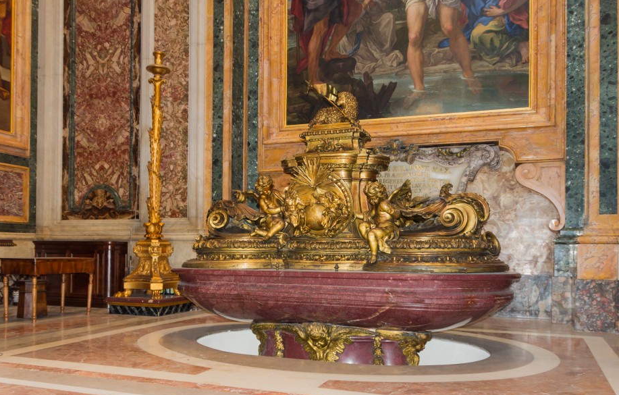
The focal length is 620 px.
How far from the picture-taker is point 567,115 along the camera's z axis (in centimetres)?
714

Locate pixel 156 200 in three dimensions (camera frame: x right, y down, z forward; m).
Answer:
(-1.95, 0.04, 7.90)

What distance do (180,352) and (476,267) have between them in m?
2.22

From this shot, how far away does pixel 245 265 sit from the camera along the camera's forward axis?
4873 mm

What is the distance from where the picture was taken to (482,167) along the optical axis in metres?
7.63

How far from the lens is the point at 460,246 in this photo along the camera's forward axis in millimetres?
4277

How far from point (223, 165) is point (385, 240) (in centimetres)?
470

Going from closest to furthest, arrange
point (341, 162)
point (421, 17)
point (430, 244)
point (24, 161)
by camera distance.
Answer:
point (430, 244)
point (341, 162)
point (421, 17)
point (24, 161)

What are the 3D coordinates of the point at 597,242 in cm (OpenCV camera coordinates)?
(306, 48, 660)

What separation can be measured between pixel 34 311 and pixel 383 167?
4.20m

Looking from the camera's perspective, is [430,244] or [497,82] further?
[497,82]

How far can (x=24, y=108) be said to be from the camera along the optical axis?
30.9 feet

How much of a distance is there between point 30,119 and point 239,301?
6473 mm

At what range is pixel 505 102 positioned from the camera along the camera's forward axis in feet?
24.6

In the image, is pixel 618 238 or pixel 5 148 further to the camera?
pixel 5 148

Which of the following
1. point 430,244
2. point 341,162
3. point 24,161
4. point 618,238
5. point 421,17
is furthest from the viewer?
point 24,161

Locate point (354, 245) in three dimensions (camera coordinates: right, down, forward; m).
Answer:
(0.34, 0.37, 4.77)

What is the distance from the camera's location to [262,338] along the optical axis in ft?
16.4

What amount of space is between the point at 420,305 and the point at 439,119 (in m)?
4.18

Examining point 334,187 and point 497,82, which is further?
point 497,82

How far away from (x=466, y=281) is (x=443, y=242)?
15.1 inches

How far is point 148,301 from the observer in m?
7.22

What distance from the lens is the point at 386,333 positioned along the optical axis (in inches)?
174
